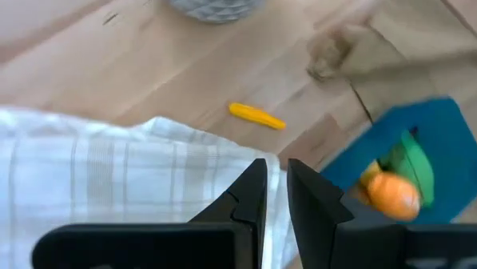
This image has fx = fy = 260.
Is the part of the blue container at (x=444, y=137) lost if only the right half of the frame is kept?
no
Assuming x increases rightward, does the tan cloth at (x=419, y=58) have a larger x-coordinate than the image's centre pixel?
yes
